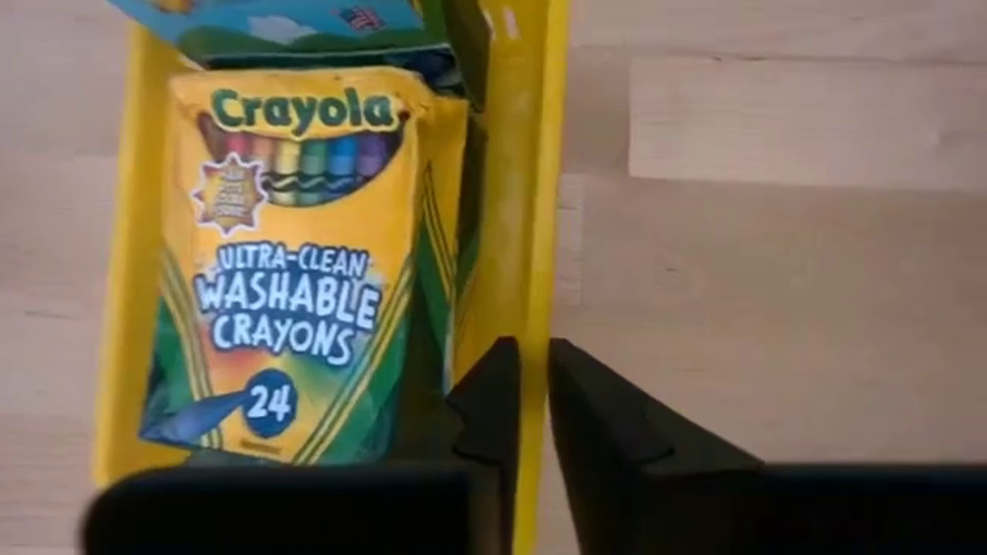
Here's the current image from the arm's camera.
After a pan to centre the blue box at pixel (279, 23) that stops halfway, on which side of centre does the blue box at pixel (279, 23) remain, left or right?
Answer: left
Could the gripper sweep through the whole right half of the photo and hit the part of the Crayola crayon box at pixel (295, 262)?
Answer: no
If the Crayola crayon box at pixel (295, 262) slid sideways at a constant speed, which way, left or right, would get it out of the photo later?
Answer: right
